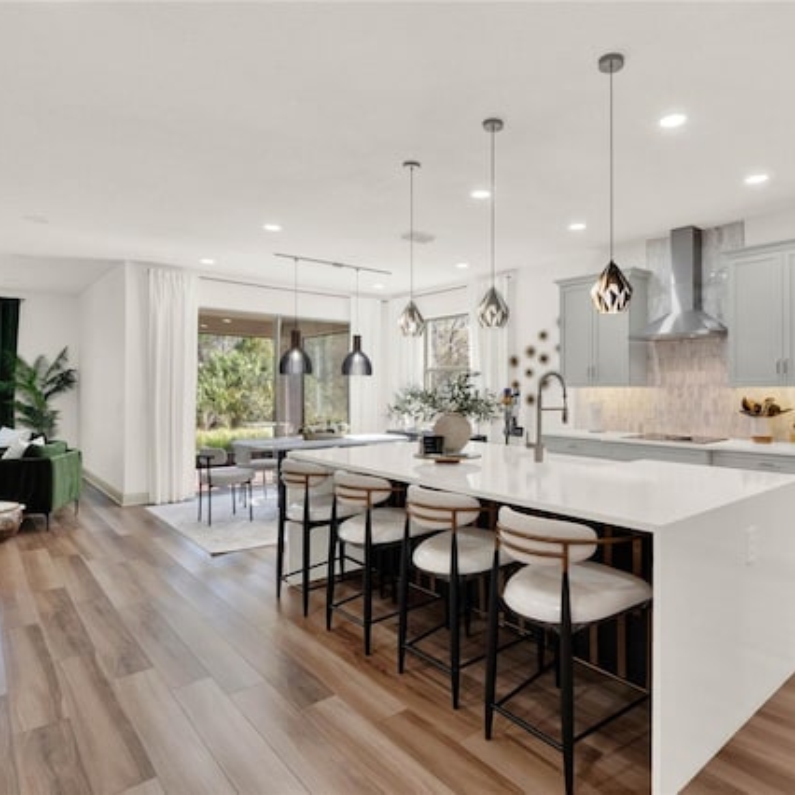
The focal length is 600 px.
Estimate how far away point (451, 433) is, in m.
3.74
